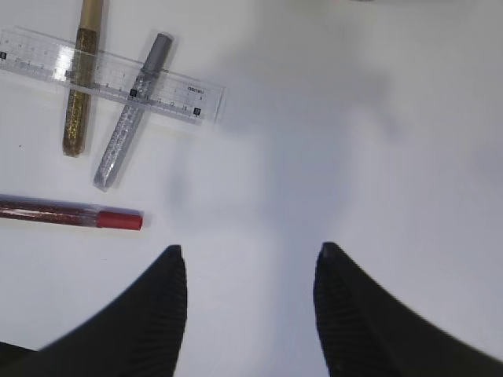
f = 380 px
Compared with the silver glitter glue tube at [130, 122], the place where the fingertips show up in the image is lower.
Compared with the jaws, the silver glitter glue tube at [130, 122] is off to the left.
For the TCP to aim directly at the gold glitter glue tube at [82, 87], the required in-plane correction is 12.5 cm left and 1.0 cm up.
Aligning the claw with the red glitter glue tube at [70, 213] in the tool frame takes 13.8 cm left and 8.1 cm down.
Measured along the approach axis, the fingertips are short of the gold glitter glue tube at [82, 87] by 20.4 cm.
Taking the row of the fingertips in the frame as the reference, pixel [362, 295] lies below it.
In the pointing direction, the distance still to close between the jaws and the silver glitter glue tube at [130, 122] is 19.7 cm.
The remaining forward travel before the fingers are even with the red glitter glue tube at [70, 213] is 16.9 cm.
